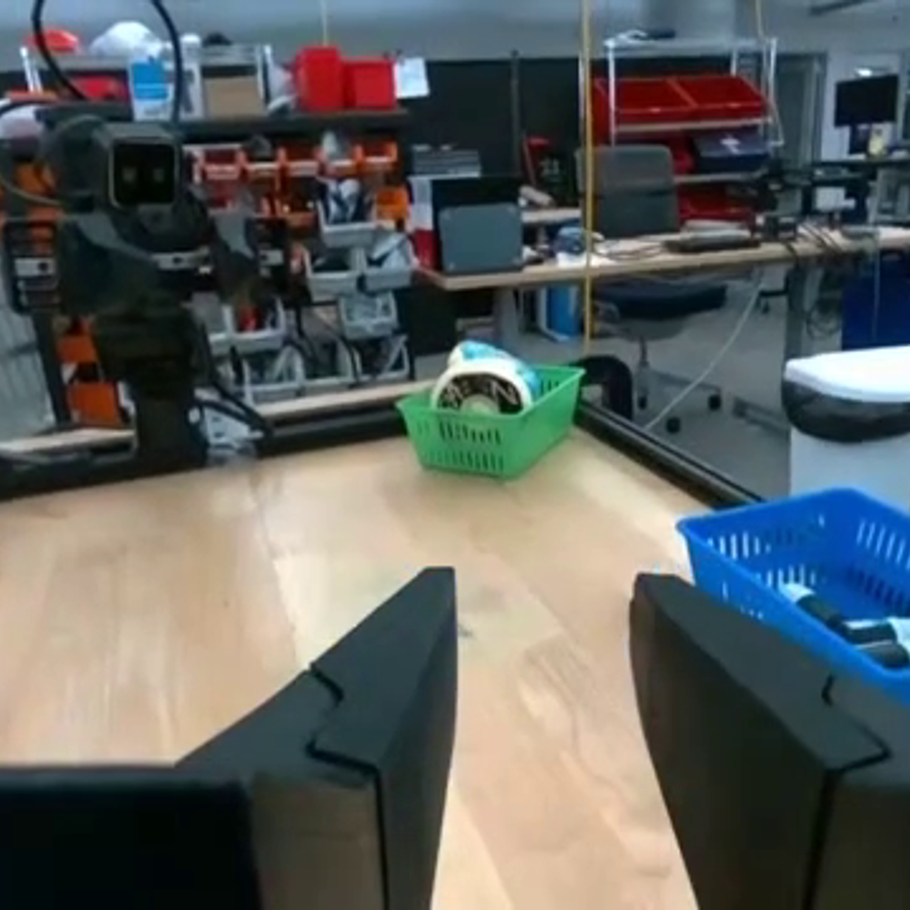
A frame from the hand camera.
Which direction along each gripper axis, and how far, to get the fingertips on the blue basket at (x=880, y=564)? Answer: right 0.207 meters / down 0.145 meters / forward 0.282 meters
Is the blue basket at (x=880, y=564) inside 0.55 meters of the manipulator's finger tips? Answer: yes
